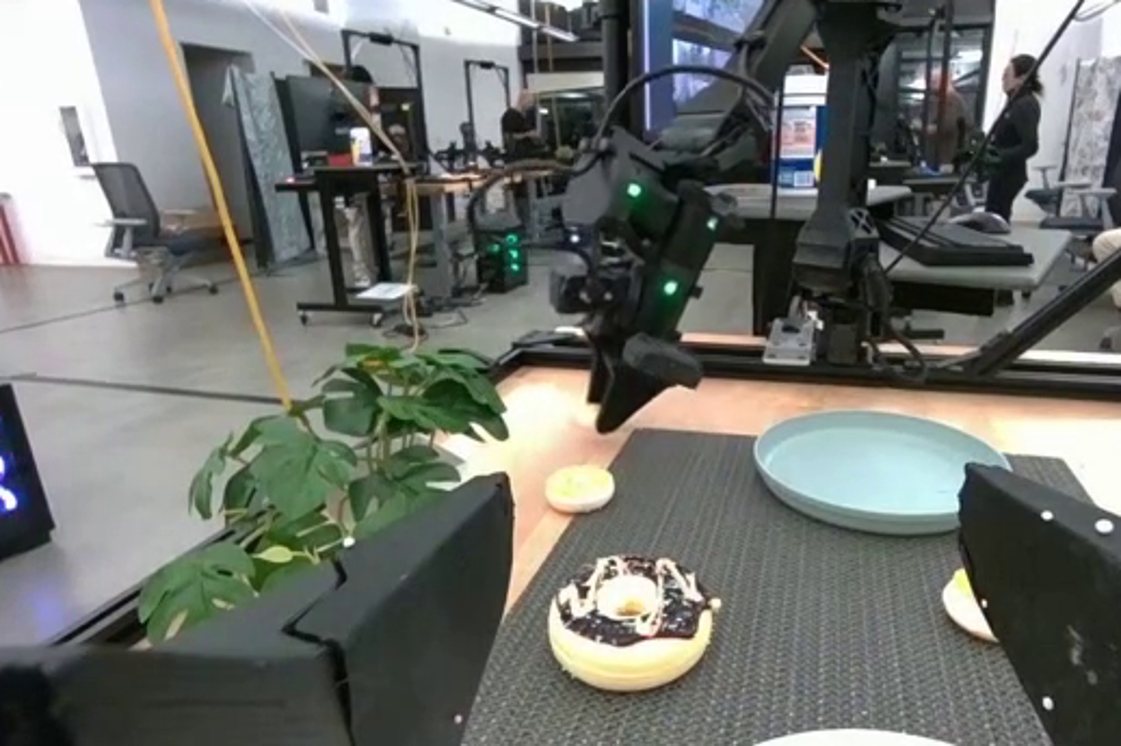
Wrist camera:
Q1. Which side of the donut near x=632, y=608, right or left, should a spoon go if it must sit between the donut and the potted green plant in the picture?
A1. Left.

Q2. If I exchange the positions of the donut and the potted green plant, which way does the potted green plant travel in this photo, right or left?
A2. Right.

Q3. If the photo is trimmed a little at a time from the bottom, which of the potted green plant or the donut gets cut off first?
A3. The donut.

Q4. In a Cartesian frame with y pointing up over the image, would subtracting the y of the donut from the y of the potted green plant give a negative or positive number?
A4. Positive.

